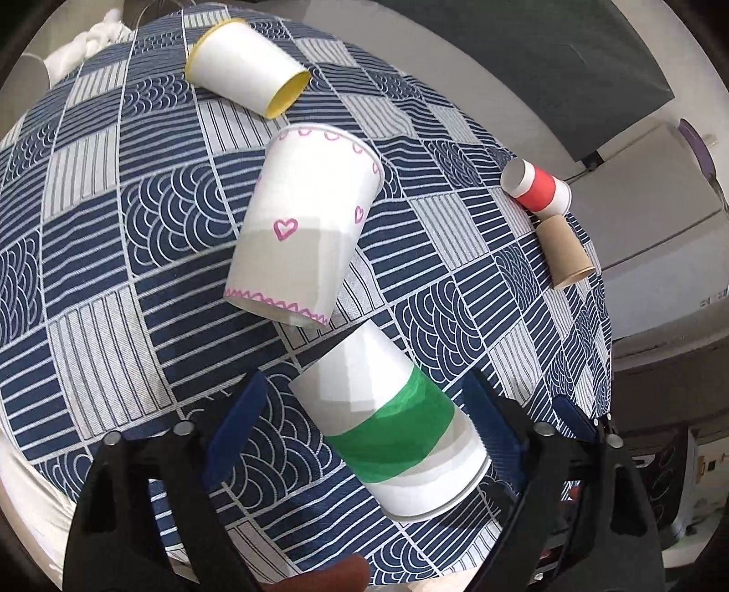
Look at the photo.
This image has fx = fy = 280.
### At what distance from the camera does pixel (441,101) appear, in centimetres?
34.0 cm

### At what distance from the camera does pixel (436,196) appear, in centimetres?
25.3 cm

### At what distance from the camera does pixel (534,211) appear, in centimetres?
33.0 cm

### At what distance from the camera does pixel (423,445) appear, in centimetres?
10.5 cm

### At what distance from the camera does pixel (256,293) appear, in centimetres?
10.7 cm

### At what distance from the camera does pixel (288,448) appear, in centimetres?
13.6 cm

